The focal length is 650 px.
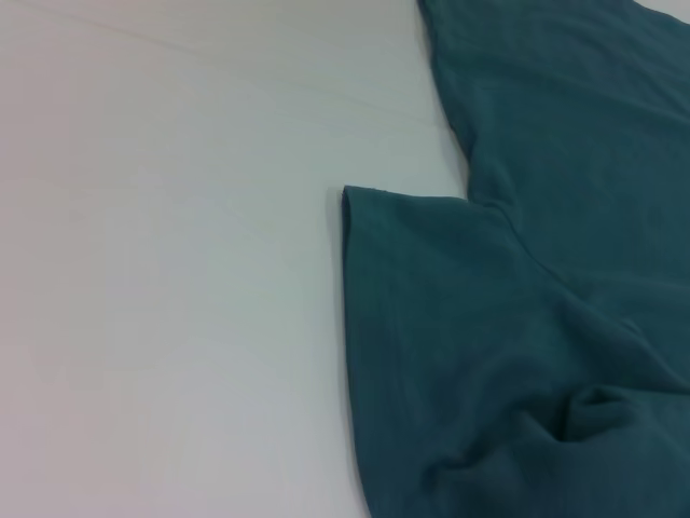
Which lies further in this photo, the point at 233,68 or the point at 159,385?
the point at 233,68

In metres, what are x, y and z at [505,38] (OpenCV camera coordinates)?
(0.124, -0.166, 0.489)

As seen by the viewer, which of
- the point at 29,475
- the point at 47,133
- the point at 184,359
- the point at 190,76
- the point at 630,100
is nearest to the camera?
the point at 29,475

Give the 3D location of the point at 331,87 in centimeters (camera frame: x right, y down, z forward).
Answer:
(-0.3, -9.6, 36.2)

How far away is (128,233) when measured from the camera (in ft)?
0.80

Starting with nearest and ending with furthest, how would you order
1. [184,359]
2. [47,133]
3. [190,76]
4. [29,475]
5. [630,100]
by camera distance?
[29,475]
[184,359]
[47,133]
[190,76]
[630,100]

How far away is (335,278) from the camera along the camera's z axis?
0.27m

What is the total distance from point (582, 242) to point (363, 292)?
0.474 feet

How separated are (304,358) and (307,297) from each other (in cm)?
2.9

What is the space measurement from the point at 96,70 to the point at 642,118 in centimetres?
38.3

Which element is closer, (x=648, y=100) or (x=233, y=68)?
(x=233, y=68)

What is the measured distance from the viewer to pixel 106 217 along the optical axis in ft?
0.80

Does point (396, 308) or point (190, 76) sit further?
point (190, 76)

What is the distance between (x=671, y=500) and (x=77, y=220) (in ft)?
0.75

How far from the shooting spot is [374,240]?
28.5 centimetres

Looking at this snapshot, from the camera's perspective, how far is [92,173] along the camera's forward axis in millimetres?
256

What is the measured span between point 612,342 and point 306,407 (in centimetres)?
13.8

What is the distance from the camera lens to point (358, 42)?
40.9 cm

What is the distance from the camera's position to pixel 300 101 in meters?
0.34

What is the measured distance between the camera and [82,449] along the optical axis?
186 millimetres

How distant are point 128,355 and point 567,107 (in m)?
0.36

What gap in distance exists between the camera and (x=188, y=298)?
23.3 cm

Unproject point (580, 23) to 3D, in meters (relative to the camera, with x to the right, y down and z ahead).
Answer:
(0.209, -0.207, 0.572)
